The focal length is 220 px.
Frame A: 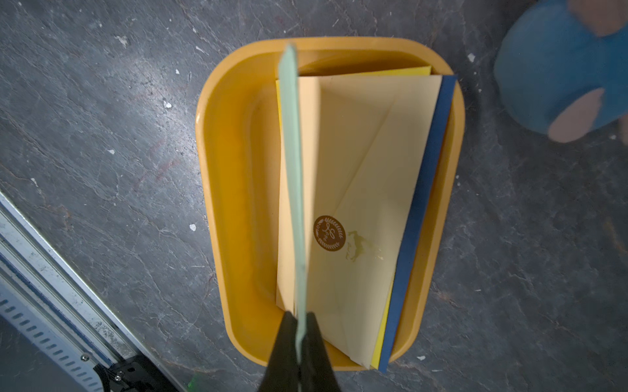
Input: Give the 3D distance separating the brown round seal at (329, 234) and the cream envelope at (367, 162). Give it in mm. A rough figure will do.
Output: roughly 61 millimetres
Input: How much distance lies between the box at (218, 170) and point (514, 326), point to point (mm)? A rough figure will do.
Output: roughly 375 millimetres
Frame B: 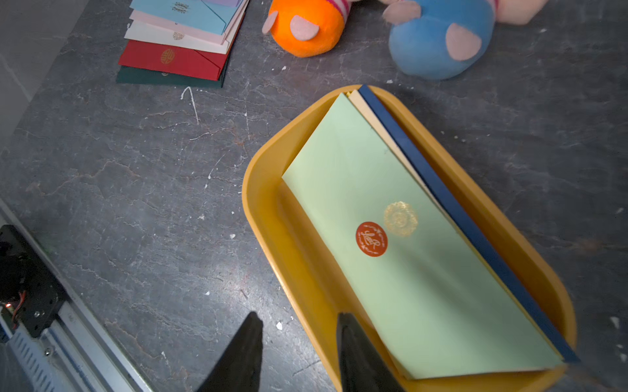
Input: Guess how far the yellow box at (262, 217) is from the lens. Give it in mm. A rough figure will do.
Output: roughly 213 millimetres
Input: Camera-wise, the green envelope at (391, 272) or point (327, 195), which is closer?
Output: the green envelope at (391, 272)
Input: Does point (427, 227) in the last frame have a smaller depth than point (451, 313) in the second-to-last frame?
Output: yes
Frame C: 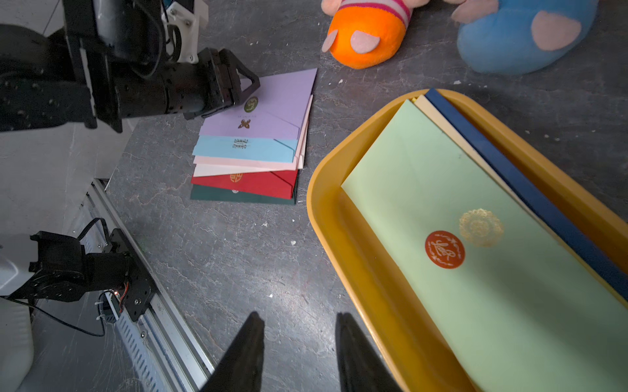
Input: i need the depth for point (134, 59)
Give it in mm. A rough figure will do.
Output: roughly 201 millimetres
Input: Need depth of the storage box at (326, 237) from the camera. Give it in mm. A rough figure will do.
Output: roughly 208 millimetres
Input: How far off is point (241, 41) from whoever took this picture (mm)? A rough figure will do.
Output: roughly 428 millimetres
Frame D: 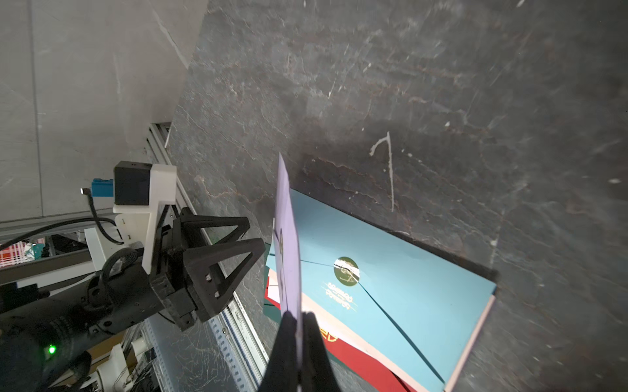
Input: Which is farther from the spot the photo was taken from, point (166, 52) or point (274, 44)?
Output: point (166, 52)
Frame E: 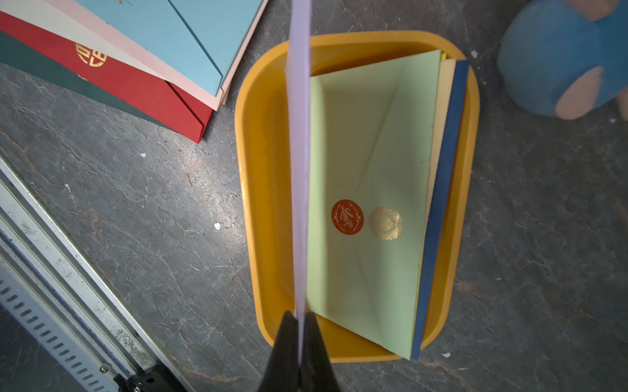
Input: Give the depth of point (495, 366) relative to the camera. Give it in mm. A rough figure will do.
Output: roughly 285 millimetres
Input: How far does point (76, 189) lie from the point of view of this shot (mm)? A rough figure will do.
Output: roughly 229 millimetres
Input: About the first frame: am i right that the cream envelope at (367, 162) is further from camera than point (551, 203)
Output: no
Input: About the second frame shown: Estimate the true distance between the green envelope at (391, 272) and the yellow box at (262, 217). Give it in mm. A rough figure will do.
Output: roughly 124 millimetres
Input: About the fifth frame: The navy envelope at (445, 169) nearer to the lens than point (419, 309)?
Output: yes
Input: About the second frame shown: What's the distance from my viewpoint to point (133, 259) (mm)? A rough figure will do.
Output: roughly 307 millimetres
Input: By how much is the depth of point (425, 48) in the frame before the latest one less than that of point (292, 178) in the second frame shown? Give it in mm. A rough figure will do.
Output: 69 millimetres
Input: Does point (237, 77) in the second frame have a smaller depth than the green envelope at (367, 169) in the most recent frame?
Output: no
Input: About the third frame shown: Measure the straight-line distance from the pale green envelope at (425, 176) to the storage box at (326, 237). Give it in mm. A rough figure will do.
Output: roughly 99 millimetres
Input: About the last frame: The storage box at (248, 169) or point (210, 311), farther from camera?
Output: point (210, 311)
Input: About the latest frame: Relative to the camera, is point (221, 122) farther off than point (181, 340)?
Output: no
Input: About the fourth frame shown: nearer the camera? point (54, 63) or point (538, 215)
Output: point (538, 215)
